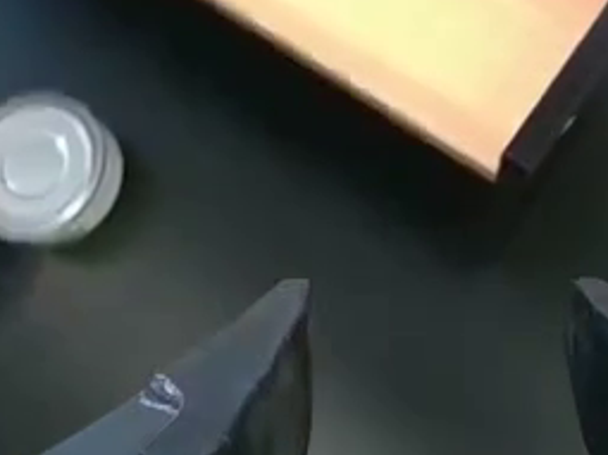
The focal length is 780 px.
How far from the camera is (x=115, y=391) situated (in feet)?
1.505

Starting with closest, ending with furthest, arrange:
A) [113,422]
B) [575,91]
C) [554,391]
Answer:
[113,422], [575,91], [554,391]

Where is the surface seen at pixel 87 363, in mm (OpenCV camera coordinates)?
(-122, 77, 466)

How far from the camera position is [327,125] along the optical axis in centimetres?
47.1

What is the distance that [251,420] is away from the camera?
7.3 centimetres

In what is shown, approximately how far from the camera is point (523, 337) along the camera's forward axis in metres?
0.420

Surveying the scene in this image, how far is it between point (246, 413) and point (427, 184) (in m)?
0.390

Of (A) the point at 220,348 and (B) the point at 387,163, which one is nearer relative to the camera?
(A) the point at 220,348

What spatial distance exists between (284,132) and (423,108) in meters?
0.181

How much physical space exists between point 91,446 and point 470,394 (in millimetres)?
375

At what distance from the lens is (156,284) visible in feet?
1.539

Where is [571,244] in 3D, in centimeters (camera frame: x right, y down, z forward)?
(15.1, 0.9, 42.6)

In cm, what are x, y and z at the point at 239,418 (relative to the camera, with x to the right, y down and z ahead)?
(-0.5, 1.7, 7.0)

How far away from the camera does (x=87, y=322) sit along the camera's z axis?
0.472 m

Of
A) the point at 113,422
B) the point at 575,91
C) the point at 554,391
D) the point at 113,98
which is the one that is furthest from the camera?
the point at 113,98

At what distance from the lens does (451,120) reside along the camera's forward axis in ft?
0.988

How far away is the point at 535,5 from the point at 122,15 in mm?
304

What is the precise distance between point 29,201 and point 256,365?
15.98 inches

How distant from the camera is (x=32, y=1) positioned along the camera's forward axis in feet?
1.757

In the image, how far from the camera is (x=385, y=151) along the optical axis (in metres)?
0.461

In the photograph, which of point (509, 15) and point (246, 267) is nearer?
point (509, 15)

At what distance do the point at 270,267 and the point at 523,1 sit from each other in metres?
0.219
